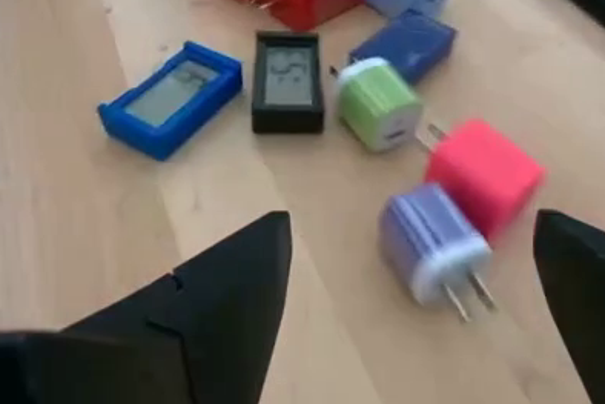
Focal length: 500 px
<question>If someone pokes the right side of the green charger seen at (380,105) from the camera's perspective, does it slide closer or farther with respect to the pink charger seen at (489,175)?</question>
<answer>farther</answer>
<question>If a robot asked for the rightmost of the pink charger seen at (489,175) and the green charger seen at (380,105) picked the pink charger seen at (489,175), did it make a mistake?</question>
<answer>no</answer>
